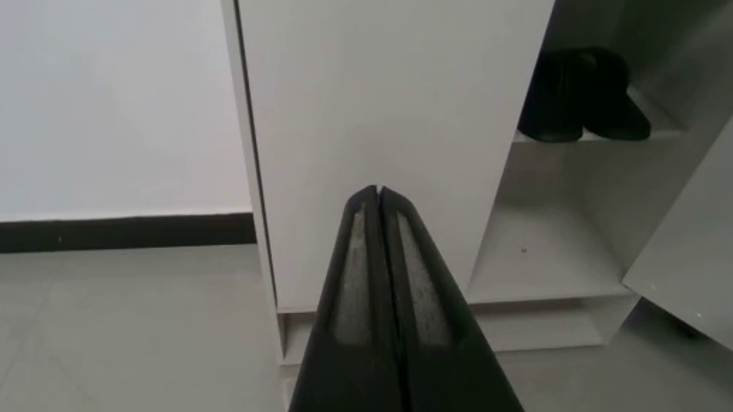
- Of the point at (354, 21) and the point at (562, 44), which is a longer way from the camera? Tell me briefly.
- The point at (562, 44) sits farther back.
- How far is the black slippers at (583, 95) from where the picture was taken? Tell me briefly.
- Close to 67.2 centimetres.
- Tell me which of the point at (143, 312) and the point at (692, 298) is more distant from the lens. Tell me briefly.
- The point at (143, 312), by depth.
